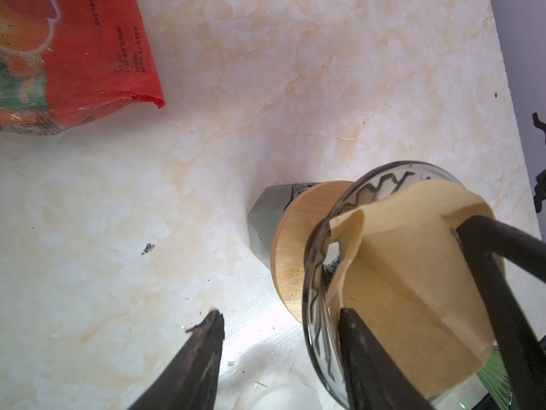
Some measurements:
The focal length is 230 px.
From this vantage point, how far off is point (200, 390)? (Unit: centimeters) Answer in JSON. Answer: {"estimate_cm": 7.8}
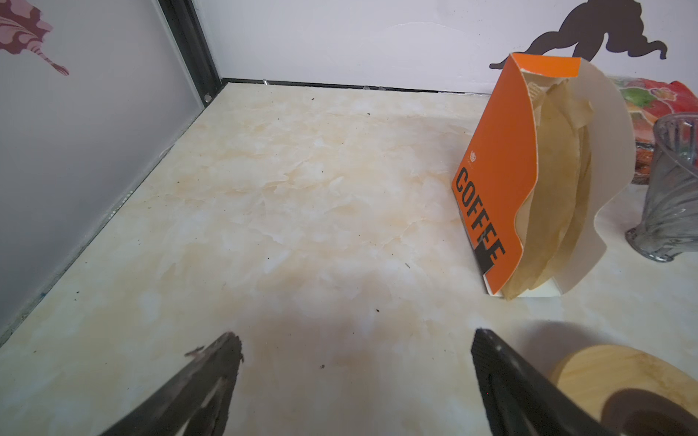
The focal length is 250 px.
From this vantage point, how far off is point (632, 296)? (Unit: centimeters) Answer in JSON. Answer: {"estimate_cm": 18.0}
